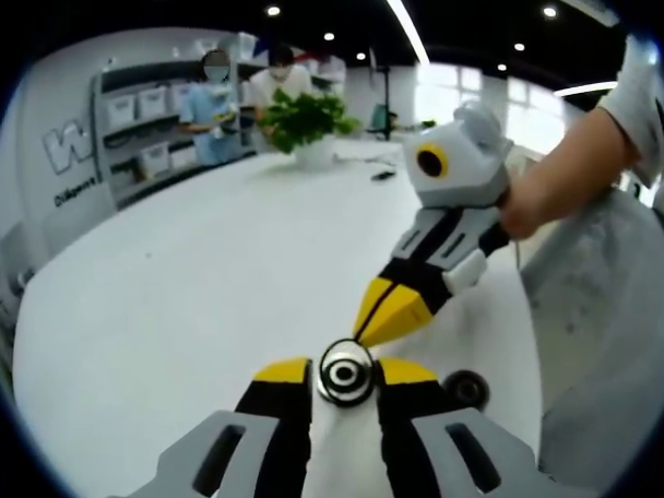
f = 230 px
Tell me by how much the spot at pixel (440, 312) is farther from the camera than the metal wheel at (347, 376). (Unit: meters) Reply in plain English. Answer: From the camera, the spot at pixel (440, 312) is more distant than the metal wheel at (347, 376) by 0.068m.
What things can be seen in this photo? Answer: A white table, grippers, small round parts, a potted plant, shelves with bins, and several people.
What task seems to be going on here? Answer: handling a small round part with grippers
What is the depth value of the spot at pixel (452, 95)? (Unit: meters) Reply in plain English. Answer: As far as I can tell, the spot at pixel (452, 95) is 3.462m from the camera.
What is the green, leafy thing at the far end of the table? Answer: a potted plant
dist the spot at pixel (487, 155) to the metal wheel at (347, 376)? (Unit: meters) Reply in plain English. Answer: The estimated distance from the metal wheel at (347, 376) to the spot at pixel (487, 155) is 0.189m.
